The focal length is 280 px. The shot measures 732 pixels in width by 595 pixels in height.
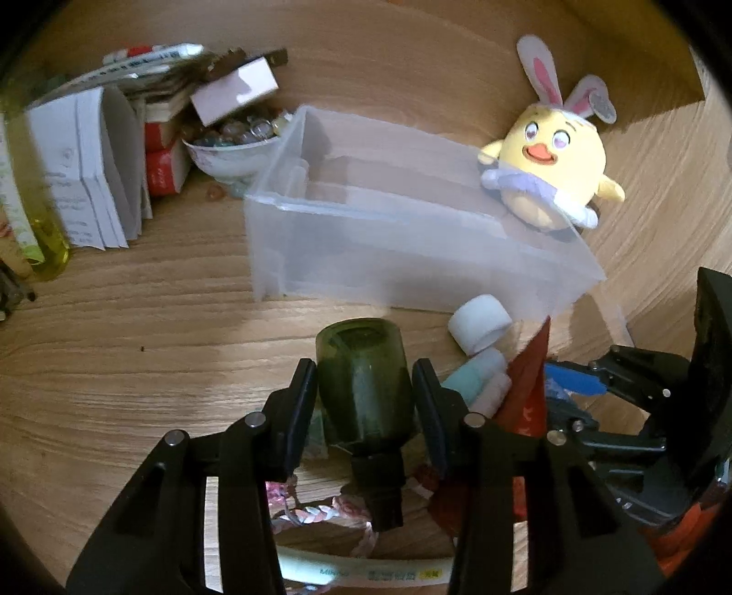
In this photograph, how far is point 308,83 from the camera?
0.238m

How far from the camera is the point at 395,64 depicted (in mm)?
241

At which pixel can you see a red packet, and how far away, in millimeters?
[525,389], 109 millimeters

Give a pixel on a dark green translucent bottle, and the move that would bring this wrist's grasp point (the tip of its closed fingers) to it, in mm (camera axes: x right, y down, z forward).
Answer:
[364, 375], offset (0, -4, -24)

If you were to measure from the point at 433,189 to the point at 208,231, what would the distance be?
22.7 centimetres

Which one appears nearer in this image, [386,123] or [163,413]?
[163,413]

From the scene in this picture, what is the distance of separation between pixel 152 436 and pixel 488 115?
488 millimetres

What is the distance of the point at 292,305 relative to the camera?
17.4 cm

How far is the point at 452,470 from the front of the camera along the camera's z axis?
0.211ft

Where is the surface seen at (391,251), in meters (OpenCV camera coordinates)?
(0.013, -0.023, 0.144)

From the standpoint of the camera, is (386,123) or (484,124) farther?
(484,124)

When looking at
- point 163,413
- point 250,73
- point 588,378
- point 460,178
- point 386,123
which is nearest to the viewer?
point 163,413

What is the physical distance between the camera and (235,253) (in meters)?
0.187

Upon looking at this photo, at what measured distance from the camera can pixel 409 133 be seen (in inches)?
9.00

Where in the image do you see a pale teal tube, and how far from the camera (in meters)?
[470,371], 0.159 meters

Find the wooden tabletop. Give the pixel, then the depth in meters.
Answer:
(137, 321), 0.135 meters

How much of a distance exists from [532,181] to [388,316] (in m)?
0.239

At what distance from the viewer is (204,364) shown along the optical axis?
135 mm

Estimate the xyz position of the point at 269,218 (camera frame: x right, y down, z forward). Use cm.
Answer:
(-4.3, -3.5, 11.8)

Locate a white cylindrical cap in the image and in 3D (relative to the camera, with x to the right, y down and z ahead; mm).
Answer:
[480, 327], at (70, 20, 161)

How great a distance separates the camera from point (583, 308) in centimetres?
26.0

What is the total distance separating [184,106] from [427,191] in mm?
259
